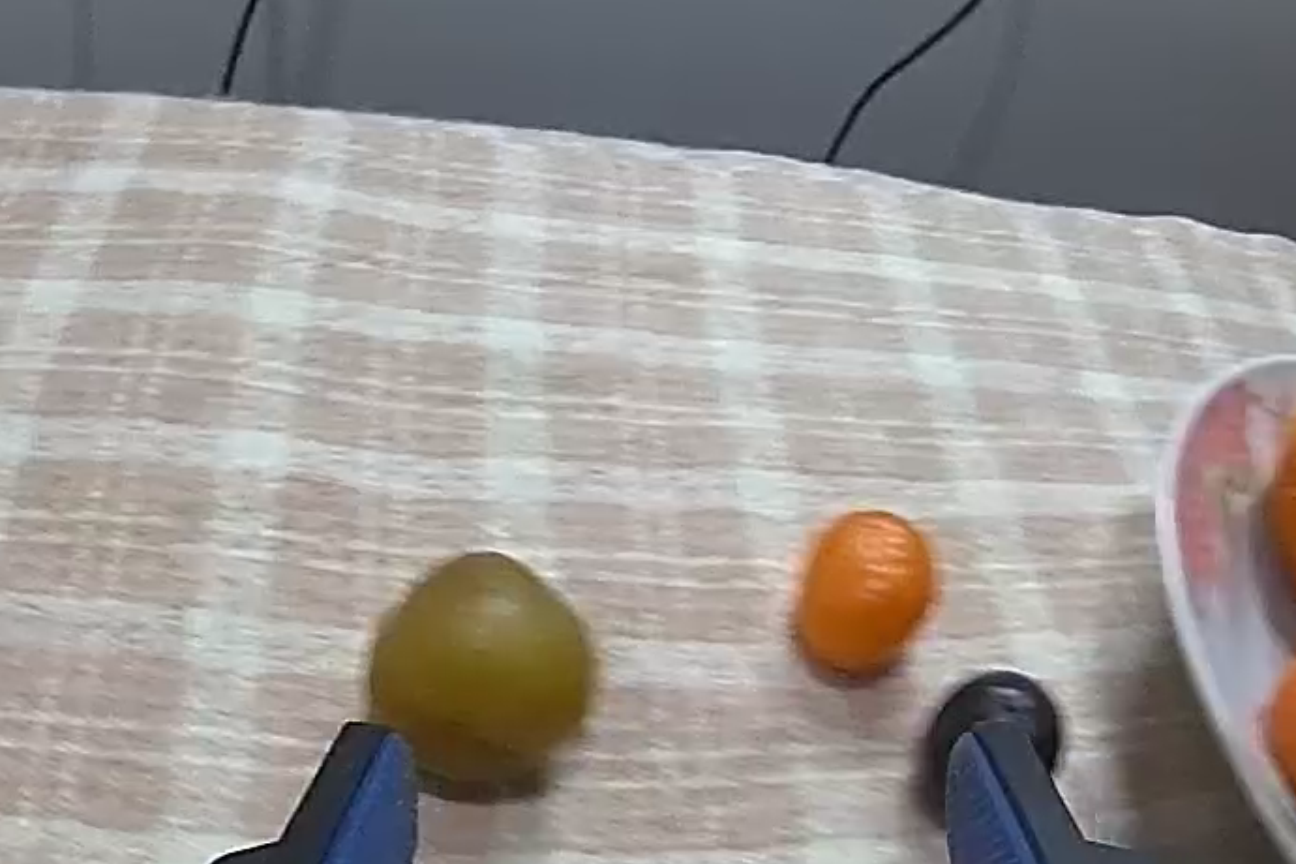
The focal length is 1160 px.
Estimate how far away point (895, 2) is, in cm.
44.2
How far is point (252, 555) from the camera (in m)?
0.182
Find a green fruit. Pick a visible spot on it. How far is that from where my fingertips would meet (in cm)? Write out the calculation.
Where the fingertips would meet: pixel (681, 749), depth ≈ 13.1 cm
Green fruit: pixel (481, 662), depth ≈ 15.1 cm
Forward = object depth - fingertip depth = 15.1 - 13.1 = 2.0 cm
Right of the fingertips ≈ -2.7 cm
Down from the fingertips ≈ -0.6 cm
Straight-line distance = √(forward² + right² + down²) = √(2.0² + (-2.7)² + (-0.6)²) = 3.4 cm
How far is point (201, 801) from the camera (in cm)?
15.0
